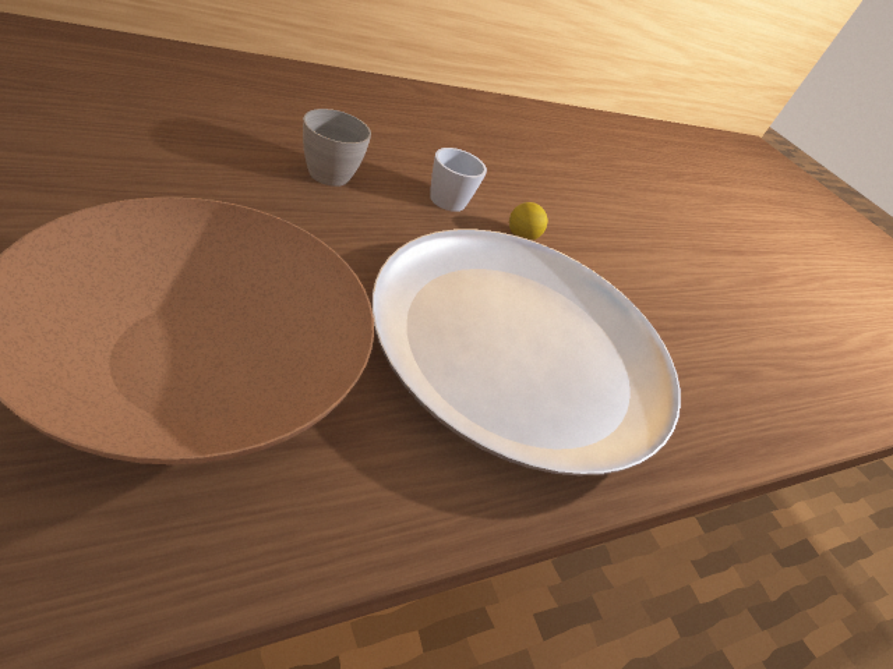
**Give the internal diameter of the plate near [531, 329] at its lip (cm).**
25.7 centimetres

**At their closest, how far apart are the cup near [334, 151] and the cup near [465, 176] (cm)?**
6.8 centimetres

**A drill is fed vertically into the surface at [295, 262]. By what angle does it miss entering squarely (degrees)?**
46 degrees

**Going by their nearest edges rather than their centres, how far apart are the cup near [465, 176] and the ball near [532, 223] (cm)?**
4.3 centimetres

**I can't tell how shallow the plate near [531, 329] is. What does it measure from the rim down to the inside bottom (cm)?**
2.2 centimetres

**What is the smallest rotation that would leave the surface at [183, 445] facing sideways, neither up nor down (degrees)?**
56 degrees

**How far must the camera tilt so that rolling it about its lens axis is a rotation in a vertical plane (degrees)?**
42 degrees

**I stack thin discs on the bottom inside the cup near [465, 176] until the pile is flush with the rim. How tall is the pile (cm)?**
4.2 centimetres

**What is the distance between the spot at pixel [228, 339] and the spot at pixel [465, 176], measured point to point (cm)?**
28.9 centimetres

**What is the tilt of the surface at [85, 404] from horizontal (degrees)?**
32 degrees

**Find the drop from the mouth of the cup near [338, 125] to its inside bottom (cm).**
5.1 centimetres

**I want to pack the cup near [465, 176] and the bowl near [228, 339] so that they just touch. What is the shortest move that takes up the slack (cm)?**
20.0 centimetres

